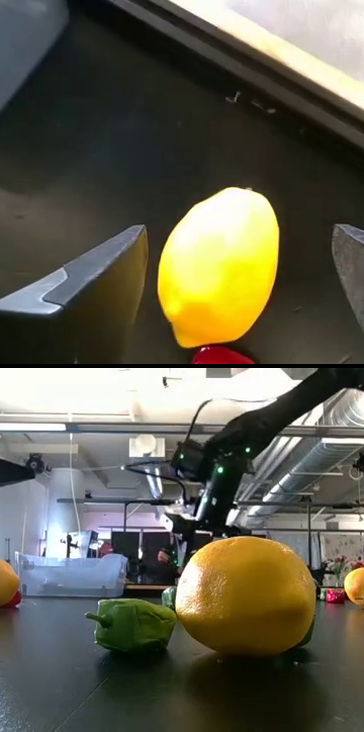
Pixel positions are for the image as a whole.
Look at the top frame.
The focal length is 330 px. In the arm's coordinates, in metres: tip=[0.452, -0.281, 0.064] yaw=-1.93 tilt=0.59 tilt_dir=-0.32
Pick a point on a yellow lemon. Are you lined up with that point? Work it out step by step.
Yellow lemon: pixel (220, 265)
Where the gripper would land: (245, 242)
Gap right in the picture: about -0.010 m
Gap up in the picture: about -0.008 m
Picture right, in the arm's axes = (cos(yaw), sin(yaw)) = (cos(-1.93), sin(-1.93)) = (-0.352, -0.936)
Picture up, in the arm's axes = (-sin(yaw), cos(yaw)) = (0.936, -0.352)
Move = gap right * picture right + gap up * picture up = -0.010 * (-0.352, -0.936) + (-0.008) * (0.936, -0.352) = (-0.004, 0.012) m
New position = tip + move = (0.452, -0.281) + (-0.004, 0.012) = (0.448, -0.269) m
Distance to move = sqrt((-0.004)^2 + 0.012^2) = 0.013 m
Lined up (within 0.02 m)? 0.013 < 0.02, so yes
